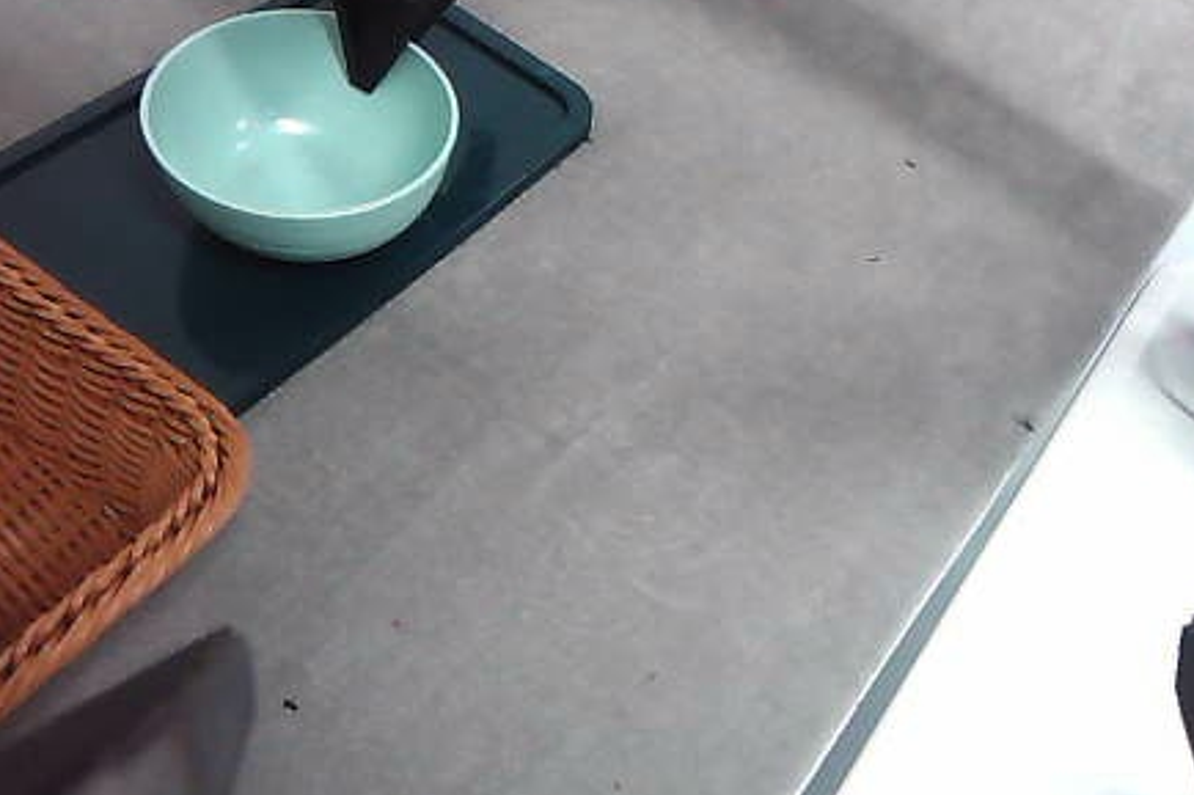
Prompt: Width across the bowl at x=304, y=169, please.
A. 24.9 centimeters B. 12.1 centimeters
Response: B.

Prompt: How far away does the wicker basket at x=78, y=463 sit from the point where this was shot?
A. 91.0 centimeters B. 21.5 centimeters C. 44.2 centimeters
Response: C.

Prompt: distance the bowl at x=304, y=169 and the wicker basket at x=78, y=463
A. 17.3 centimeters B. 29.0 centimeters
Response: A.

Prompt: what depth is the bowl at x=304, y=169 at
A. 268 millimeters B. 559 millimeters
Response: B.

